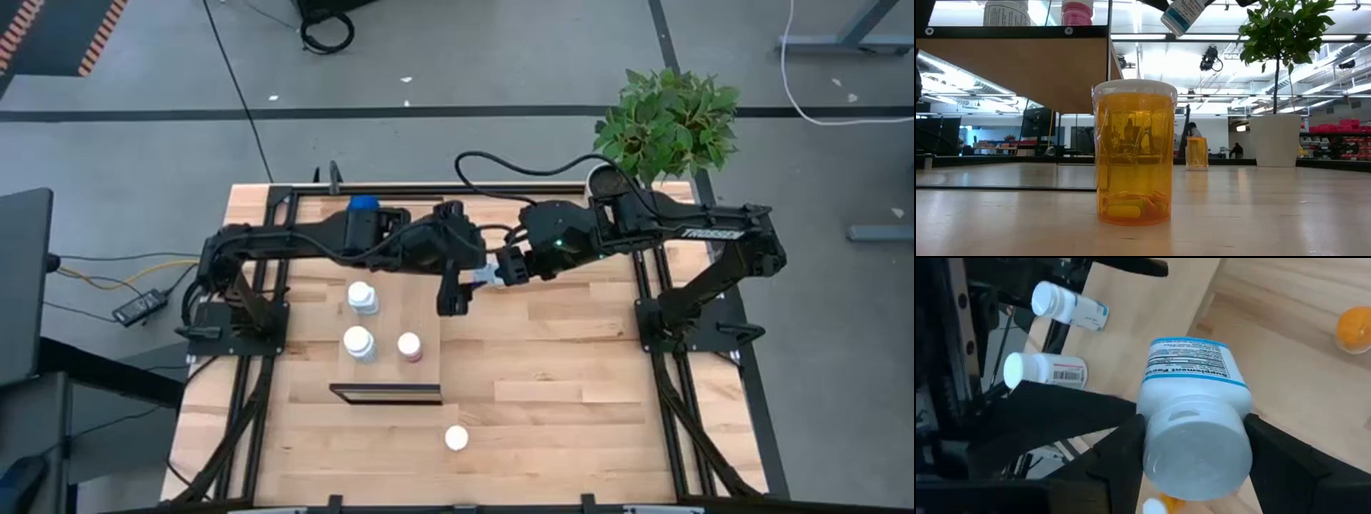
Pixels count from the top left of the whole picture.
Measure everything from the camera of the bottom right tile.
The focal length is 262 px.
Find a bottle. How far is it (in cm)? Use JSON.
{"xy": [1193, 426], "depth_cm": 8.0}
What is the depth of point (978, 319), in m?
0.128
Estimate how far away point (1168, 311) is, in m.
0.307
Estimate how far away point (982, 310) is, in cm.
13.0
